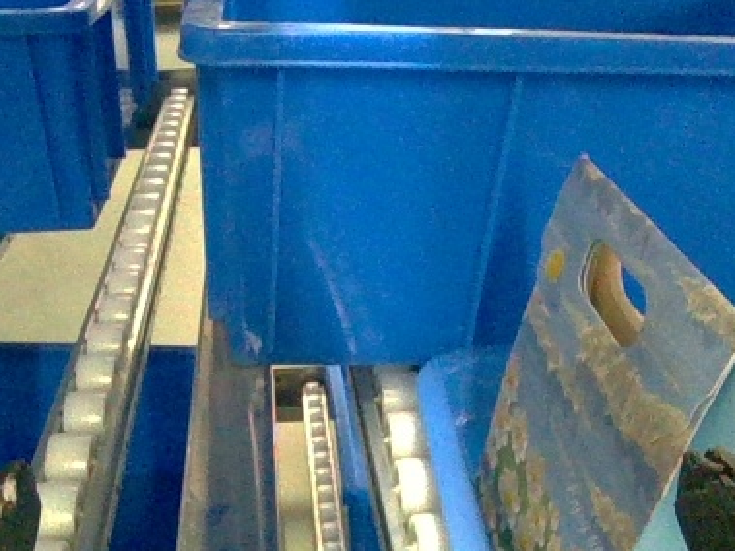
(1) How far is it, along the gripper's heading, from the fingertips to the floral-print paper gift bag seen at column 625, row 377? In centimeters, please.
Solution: Looks like 10.8 centimeters.
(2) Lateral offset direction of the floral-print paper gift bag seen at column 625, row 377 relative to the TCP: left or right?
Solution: I'm going with right.
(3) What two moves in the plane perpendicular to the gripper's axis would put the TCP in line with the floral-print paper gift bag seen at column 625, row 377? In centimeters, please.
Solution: Shift 8.5 centimeters to the right and 6.2 centimeters down.
